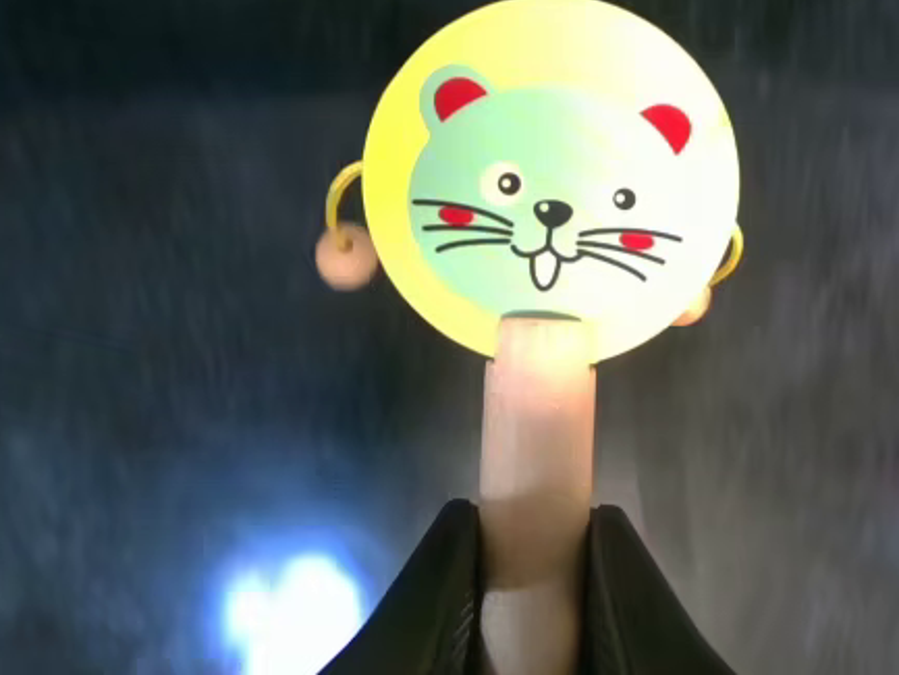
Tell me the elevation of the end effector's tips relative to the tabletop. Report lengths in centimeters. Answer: 13.8
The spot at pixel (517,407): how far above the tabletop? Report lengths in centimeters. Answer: 15.6
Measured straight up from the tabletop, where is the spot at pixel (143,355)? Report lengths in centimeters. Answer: 0.0
